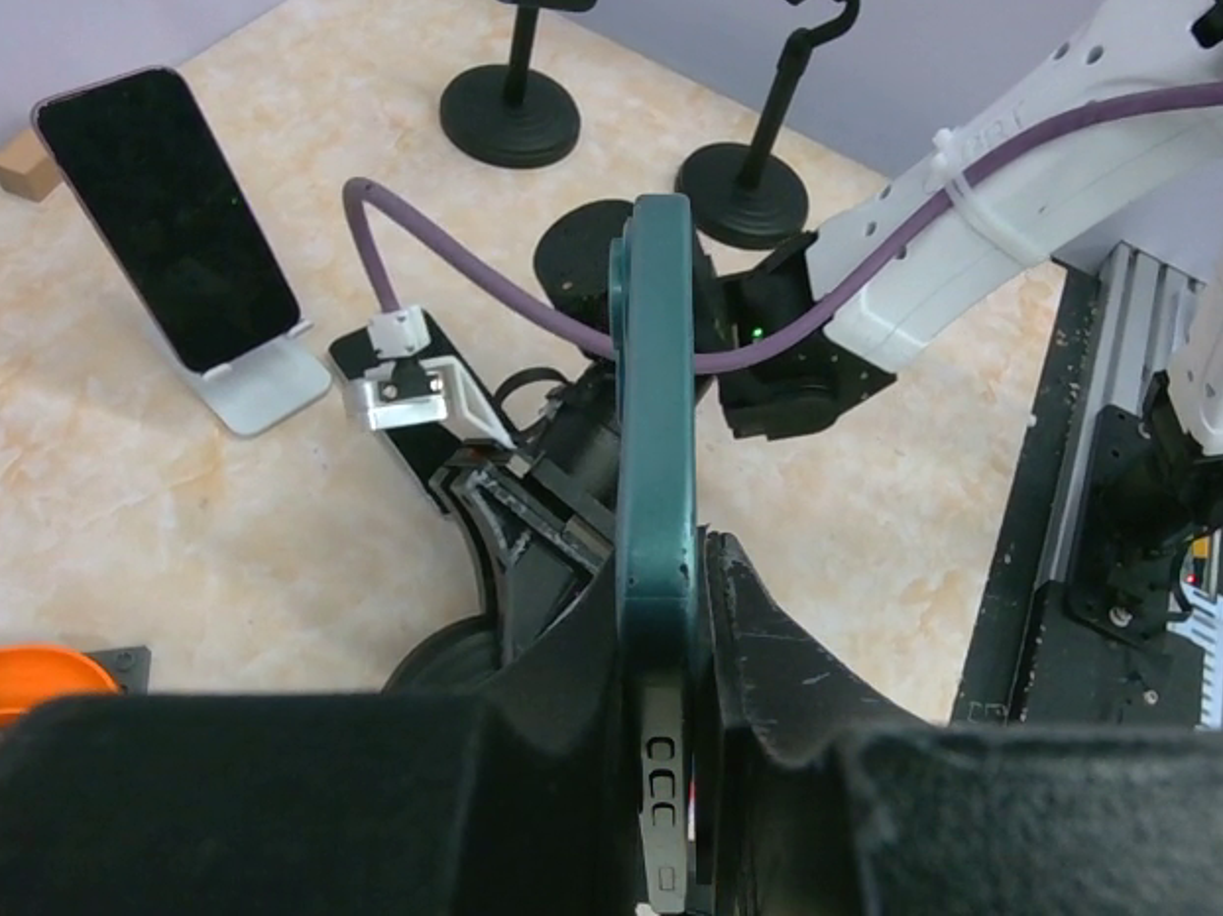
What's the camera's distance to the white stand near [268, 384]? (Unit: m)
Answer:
About 0.514 meters.
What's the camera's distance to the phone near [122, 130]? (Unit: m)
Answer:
About 0.405 meters.
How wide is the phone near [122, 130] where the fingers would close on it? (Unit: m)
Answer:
About 0.069 meters.
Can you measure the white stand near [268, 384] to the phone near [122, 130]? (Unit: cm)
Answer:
About 15.9 centimeters.
